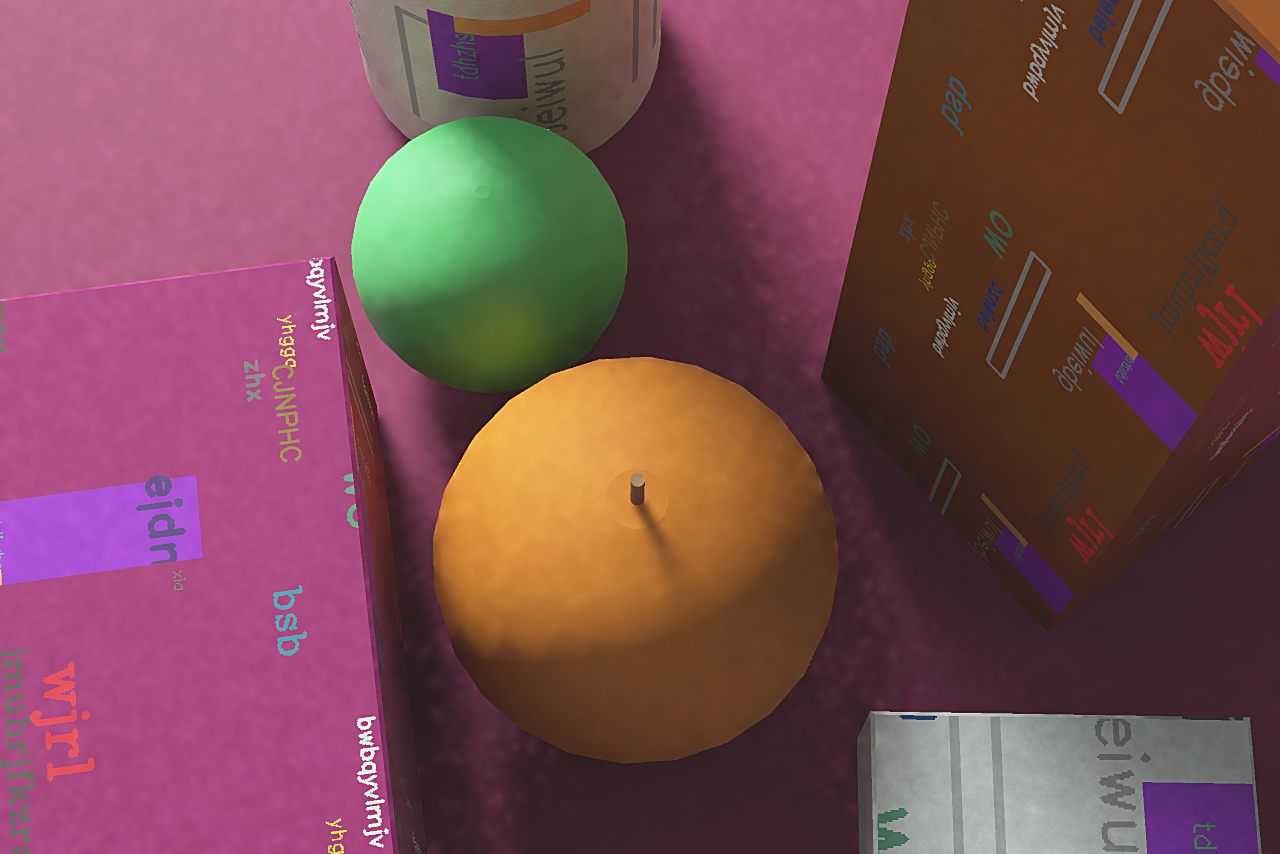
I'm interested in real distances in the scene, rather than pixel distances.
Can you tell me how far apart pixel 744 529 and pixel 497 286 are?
0.074 m

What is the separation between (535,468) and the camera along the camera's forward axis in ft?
1.270

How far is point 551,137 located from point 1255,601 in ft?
0.574

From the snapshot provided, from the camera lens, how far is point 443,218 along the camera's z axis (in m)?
0.418

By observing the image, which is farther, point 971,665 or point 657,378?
point 971,665

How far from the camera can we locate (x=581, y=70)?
45.1cm

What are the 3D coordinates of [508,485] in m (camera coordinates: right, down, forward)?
(-0.024, 0.011, 0.388)

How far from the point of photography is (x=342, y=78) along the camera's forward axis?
49.2 centimetres

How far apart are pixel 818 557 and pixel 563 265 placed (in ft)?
0.255

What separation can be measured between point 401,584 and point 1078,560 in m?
0.139

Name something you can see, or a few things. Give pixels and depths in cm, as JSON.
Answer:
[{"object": "ball", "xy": [489, 254], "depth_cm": 41.7}]

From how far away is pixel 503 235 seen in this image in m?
0.417

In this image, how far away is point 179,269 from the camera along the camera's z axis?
1.557 feet

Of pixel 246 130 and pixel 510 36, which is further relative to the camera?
pixel 246 130

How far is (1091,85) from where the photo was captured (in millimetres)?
296

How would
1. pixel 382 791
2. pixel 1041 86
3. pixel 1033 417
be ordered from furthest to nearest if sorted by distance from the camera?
pixel 1033 417 → pixel 382 791 → pixel 1041 86

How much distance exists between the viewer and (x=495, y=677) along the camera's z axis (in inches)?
15.52

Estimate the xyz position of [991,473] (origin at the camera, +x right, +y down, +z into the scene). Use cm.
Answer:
(6.8, 0.9, 41.7)
